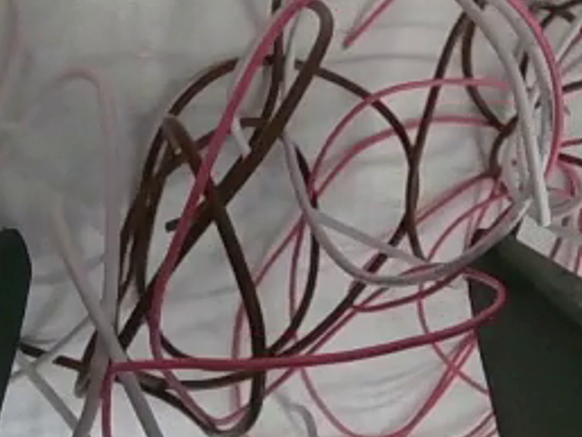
### Along the viewing direction, how far away is pixel (250, 93)?
16.2 centimetres

### Give the depth of pixel (417, 136) relative to the camera.
19.1 centimetres

### Hey, which is nearer the camera, pixel (263, 55) or pixel (356, 383)?
Pixel (263, 55)

### Which is at less depth: pixel (488, 277) or pixel (266, 252)?
Pixel (488, 277)

### Say the depth of pixel (420, 139).
19.1 centimetres

